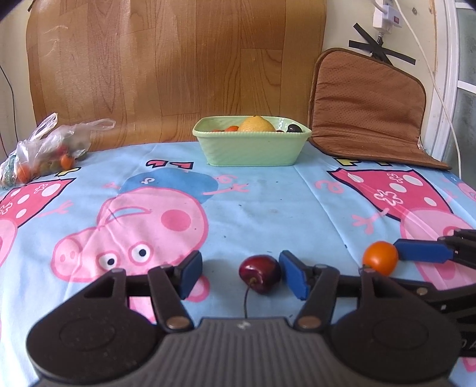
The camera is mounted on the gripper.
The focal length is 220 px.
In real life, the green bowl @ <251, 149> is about 14.8 cm long.
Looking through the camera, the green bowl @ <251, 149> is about 28.8 cm away.
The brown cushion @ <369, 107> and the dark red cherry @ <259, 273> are 50.5 cm apart.
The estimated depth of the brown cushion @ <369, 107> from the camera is 43.5 cm.
